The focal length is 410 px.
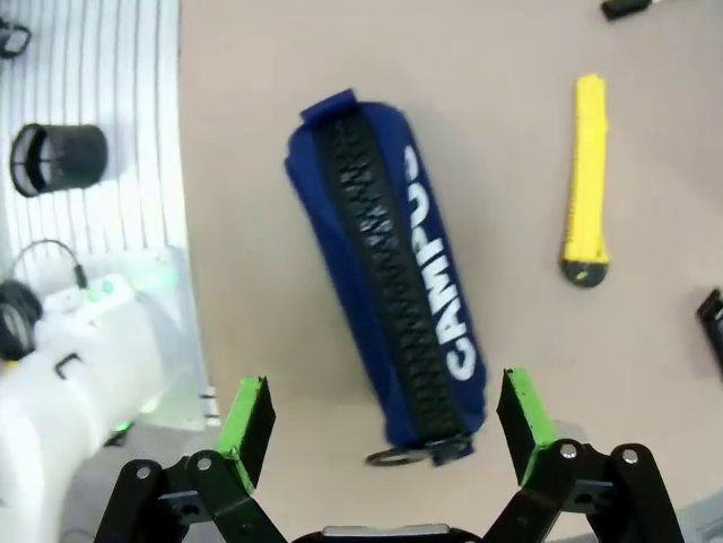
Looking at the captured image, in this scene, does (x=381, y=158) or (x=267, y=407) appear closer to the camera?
(x=267, y=407)

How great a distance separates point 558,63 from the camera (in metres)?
0.233

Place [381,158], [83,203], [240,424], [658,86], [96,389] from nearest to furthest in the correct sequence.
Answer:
[240,424] → [381,158] → [658,86] → [96,389] → [83,203]

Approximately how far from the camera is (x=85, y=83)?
384 millimetres

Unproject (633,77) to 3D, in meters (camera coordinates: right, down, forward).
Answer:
(0.198, -0.147, 0.228)

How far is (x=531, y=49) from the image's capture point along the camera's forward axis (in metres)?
0.232

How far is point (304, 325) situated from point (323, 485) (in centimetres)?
15.6

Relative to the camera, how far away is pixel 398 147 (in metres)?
0.194

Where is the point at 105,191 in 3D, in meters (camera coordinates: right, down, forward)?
(-0.304, -0.104, 0.419)

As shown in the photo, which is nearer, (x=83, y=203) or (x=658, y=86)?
(x=658, y=86)

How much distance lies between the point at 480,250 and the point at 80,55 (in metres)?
0.512

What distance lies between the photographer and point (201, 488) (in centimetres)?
8.6

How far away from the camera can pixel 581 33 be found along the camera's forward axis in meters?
0.224

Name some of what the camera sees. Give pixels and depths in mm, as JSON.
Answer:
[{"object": "navy pencil case", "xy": [390, 260], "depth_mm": 184}, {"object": "black cylinder", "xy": [57, 158], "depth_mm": 329}]

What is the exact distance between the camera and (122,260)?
0.433 meters

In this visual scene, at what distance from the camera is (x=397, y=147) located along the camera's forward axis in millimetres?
194

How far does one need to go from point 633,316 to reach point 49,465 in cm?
48.2

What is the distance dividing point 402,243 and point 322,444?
0.696ft
